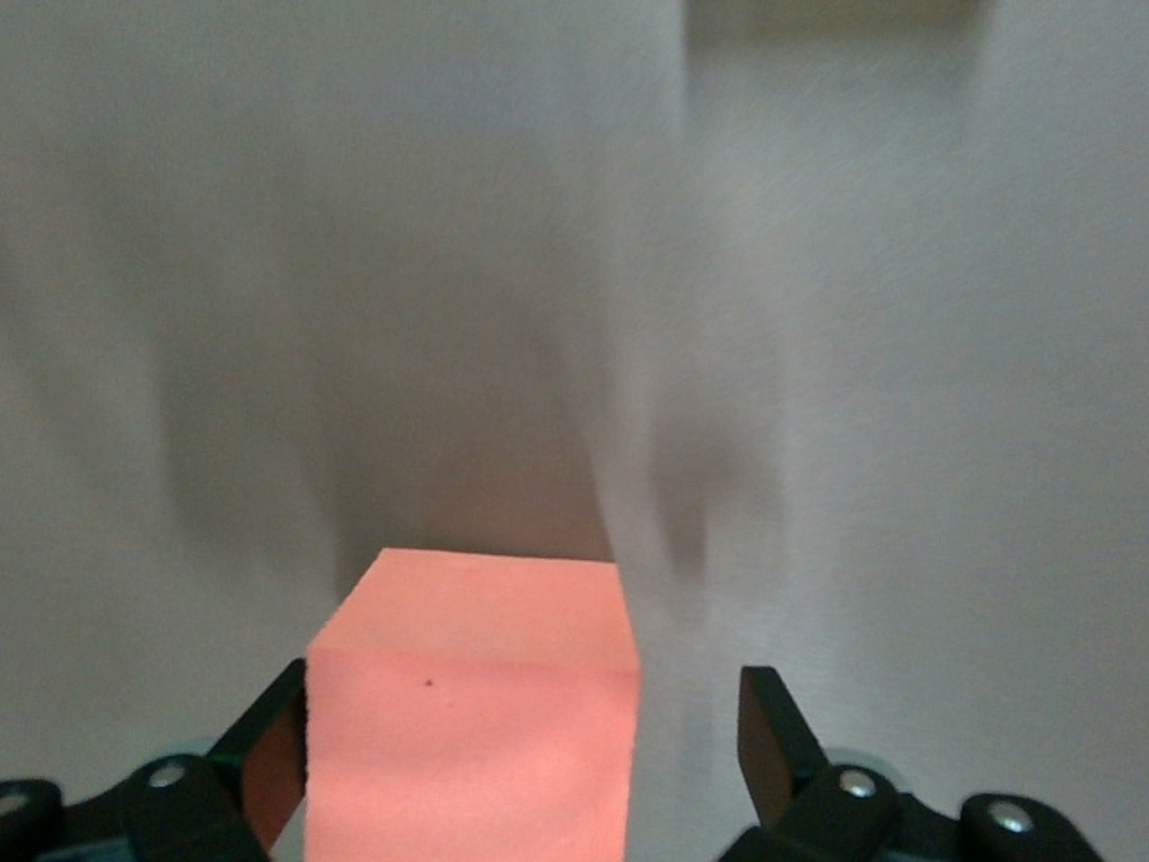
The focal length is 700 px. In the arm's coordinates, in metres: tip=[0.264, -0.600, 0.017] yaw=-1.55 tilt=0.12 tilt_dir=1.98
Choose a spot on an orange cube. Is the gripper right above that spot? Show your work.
Orange cube: at (476, 710)
Going straight down, the gripper lands at: (536, 701)
Offset right in the picture ≈ -0.004 m
Offset up in the picture ≈ 0.019 m
Picture right, in the arm's axes = (cos(yaw), sin(yaw)) = (cos(-1.55), sin(-1.55)) = (0.021, -1.000)
Picture up, in the arm's axes = (-sin(yaw), cos(yaw)) = (1.000, 0.021)
Move = offset right · picture right + offset up · picture up = -0.004 · (0.021, -1.000) + 0.019 · (1.000, 0.021) = (0.019, 0.004) m
New position = tip + move = (0.264, -0.600) + (0.019, 0.004) = (0.283, -0.596) m
Length of the move = √(0.019² + 0.004²) = 0.019 m
Lined up (within 0.02 m)? 0.019 < 0.02, so yes
